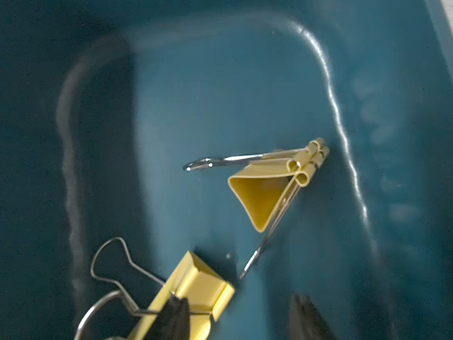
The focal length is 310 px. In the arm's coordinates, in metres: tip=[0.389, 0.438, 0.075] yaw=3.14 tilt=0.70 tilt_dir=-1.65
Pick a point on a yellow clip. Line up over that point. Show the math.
Yellow clip: at (195, 283)
Going straight down, the gripper lands at: (234, 281)
Error right in the image ≈ -0.016 m
Error up in the image ≈ 0.002 m
Image right, in the arm's axes = (cos(yaw), sin(yaw)) = (cos(3.14), sin(3.14)) = (-1.000, 0.002)
Image up, in the arm's axes = (-sin(yaw), cos(yaw)) = (-0.002, -1.000)
Move = error right × image right + error up × image up = -0.016 × (-1.000, 0.002) + 0.002 × (-0.002, -1.000) = (0.016, -0.002) m
Target = tip + move = (0.389, 0.438) + (0.016, -0.002) = (0.405, 0.436) m
Distance to move = √(0.016² + (-0.002)²) = 0.016 m
Lined up before moving (within 0.02 m)? 0.016 < 0.02, so yes
